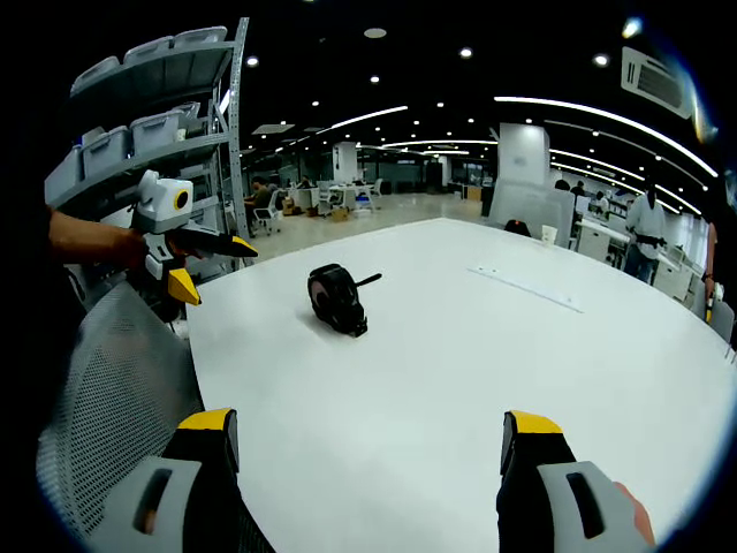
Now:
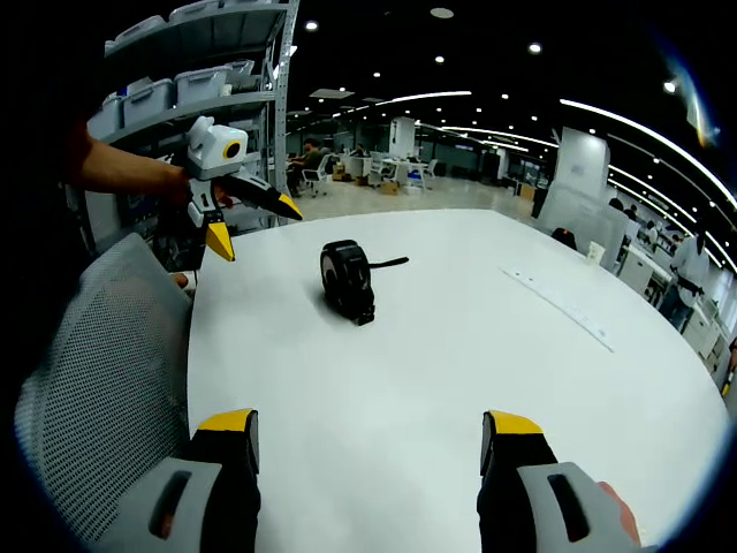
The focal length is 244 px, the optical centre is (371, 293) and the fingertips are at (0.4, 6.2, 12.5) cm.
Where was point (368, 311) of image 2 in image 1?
[361, 323]
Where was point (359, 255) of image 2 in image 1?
[345, 275]
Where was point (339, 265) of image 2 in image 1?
[329, 287]
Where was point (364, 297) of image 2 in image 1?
[355, 312]
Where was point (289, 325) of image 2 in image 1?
[292, 348]
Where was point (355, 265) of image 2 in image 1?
[344, 284]
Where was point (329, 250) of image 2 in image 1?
[317, 275]
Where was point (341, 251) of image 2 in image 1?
[328, 274]
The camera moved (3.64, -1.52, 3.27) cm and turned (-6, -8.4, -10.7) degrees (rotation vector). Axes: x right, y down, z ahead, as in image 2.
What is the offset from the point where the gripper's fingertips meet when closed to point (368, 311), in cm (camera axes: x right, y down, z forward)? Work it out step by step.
Match in image 1: (361, 323)
Lens distortion: small
Without the rotation = (361, 323) rotated by (6, 8.4, 10.7) degrees = (394, 298)
Shift in x = 394 - 368 = 26 px
Pixels from centre = 394 - 371 = 23 px
Depth = (focal length * move right - pixels from centre * move ahead) / shift = (244 * 3.64 - 23 * 3.27) / 26 = (888.16 - 75.21) / 26 = 812.95 / 26 = 31.3 cm
Right of the camera = (x - centre x) * depth / focal length = (368 - 371) * 31.3 / 244 = -0.4 cm
Down from the camera = (y - centre y) * depth / focal length = (311 - 293) * 31.3 / 244 = 2.3 cm
From the fingertips = (right, down, depth) - fingertips = (-0.4, 2.3, 31.3) - (0.4, 6.2, 12.5) = (-0.8, -3.9, 18.8) cm
Between the fingers? no
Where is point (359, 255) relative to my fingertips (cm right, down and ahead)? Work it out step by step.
Match in image 1: (345, 275)
Lens distortion: small
Without the rotation = (345, 275) rotated by (6, 8.4, 10.7) degrees = (387, 248)
Shift in x = 387 - 359 = 28 px
Pixels from centre = 387 - 371 = 16 px
Depth = (focal length * move right - pixels from centre * move ahead) / shift = (244 * 3.64 - 16 * 3.27) / 28 = (888.16 - 52.32) / 28 = 835.84 / 28 = 29.9 cm
Right of the camera ~ -1.4 cm
Down from the camera ~ -4.8 cm
From the fingertips = (right, down, depth) - fingertips = (-1.4, -4.8, 29.9) - (0.4, 6.2, 12.5) = (-1.8, -11.0, 17.4) cm
Between the fingers? no
